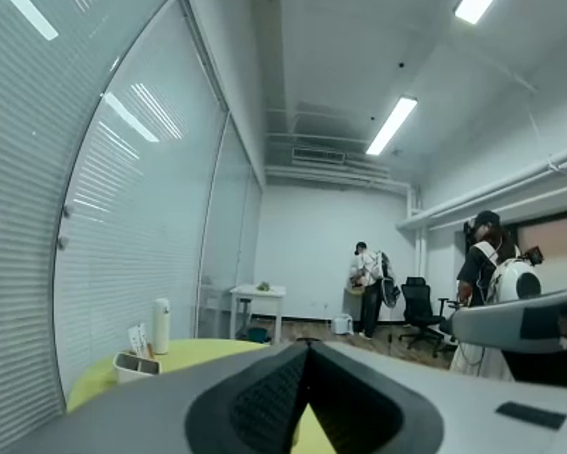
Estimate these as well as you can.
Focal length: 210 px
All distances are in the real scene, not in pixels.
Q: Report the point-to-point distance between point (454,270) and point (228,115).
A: Between point (454,270) and point (228,115), the distance is 12.2 ft.
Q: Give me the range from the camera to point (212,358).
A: Looking through the camera, point (212,358) is about 2.3 ft away.
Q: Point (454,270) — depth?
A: In camera coordinates, point (454,270) has a depth of 8.8 ft.
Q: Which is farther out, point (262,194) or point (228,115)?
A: Given point (262,194) and point (228,115), the farther one from the lens is point (262,194).
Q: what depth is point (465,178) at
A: The estimated depth of point (465,178) from the camera is 8.2 ft.
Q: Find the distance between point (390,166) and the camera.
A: Point (390,166) appears at a camera distance of 12.1 ft.
